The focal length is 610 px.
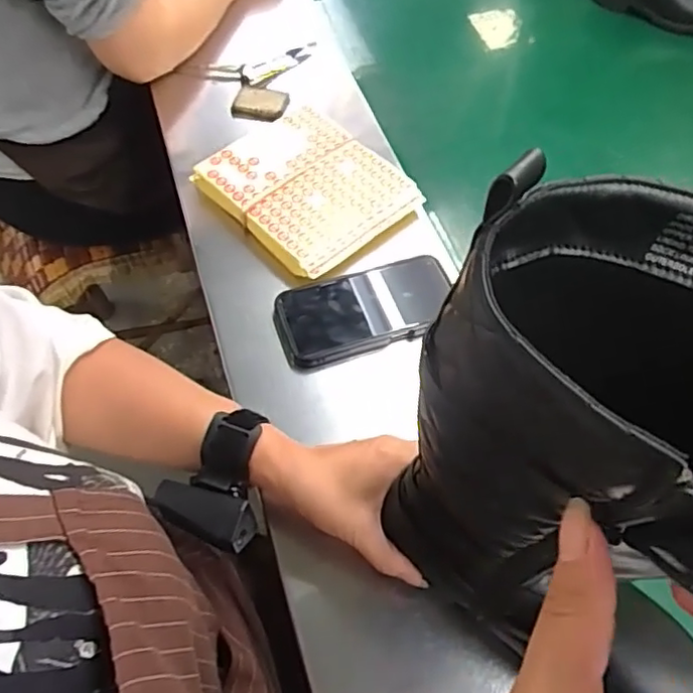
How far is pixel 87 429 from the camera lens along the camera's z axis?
0.424 meters

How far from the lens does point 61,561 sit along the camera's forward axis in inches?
10.65

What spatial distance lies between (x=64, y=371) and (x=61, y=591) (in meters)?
0.194

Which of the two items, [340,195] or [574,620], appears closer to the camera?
[574,620]

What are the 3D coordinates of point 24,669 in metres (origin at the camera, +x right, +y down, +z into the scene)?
(-0.128, 0.129, 0.244)

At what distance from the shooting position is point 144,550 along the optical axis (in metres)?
0.311

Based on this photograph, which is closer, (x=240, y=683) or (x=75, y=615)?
(x=75, y=615)

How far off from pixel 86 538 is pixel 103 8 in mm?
550

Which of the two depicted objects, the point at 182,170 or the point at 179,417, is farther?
the point at 182,170

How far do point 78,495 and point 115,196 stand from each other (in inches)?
23.54

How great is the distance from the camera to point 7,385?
1.233 ft

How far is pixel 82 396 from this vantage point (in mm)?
424

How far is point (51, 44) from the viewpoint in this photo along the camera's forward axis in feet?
2.253

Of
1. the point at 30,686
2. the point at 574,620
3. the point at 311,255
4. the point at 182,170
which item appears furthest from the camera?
the point at 182,170

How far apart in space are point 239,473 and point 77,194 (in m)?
0.544

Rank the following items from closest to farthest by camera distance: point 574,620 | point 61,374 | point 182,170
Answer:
point 574,620 < point 61,374 < point 182,170

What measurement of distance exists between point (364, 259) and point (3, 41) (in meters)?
0.454

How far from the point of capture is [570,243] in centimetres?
20.8

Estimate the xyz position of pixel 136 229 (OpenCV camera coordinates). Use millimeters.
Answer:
(-301, -168, 877)

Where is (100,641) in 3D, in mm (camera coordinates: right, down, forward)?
(-110, 131, 272)

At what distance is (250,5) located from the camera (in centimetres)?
84.4

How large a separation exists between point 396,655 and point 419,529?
12.5 centimetres

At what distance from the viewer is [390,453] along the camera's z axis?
1.354ft
